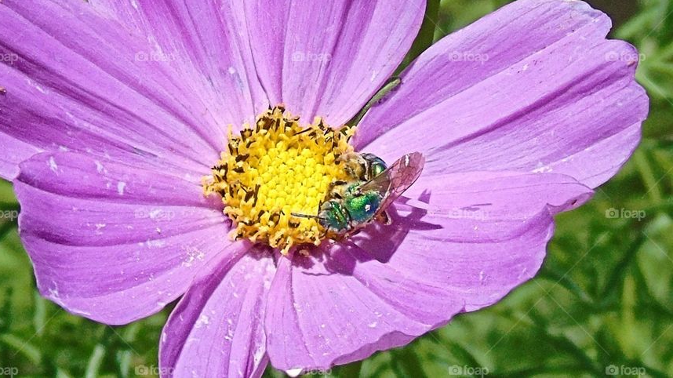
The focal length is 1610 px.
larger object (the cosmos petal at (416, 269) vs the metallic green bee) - the cosmos petal
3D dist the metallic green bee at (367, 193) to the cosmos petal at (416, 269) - 9 mm
